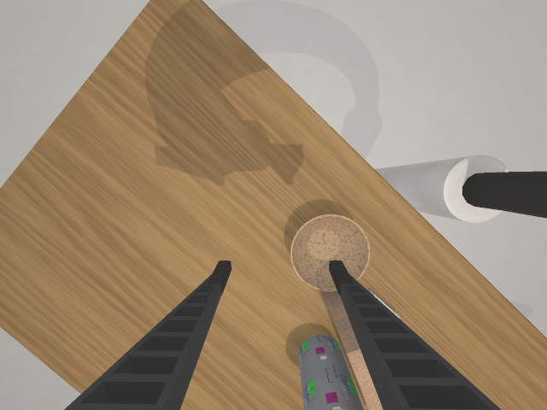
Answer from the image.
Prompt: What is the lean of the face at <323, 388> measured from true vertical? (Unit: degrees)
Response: 0

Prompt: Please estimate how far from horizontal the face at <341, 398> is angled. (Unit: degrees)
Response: 90

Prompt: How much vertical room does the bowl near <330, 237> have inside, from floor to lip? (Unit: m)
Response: 0.042

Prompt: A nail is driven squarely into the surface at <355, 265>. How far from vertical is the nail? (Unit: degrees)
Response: 64

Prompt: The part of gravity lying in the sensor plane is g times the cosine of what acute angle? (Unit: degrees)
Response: 84

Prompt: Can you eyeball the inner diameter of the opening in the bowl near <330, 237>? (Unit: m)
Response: 0.095

